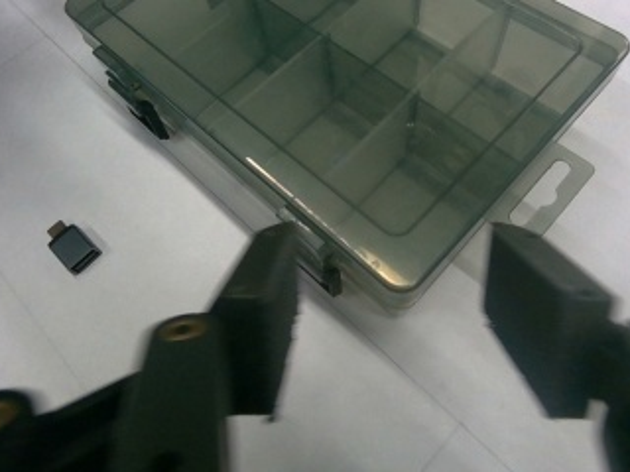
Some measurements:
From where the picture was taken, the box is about 21 cm away.
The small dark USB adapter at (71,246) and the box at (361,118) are 14 cm apart.
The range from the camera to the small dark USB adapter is 19 cm.
